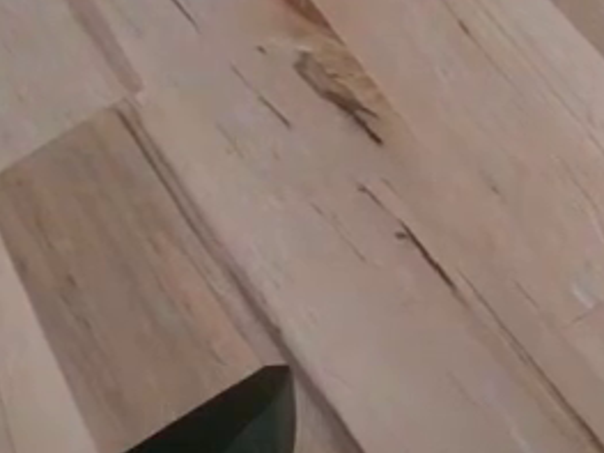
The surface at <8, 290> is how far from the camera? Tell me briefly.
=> The surface at <8, 290> lies at roughly 16.8 centimeters from the camera.
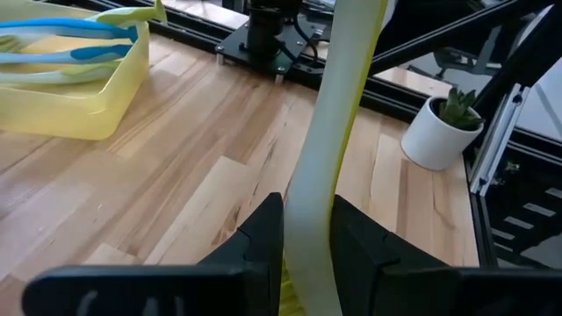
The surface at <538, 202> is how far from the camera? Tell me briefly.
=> The surface at <538, 202> lies at roughly 46.9 centimeters from the camera.
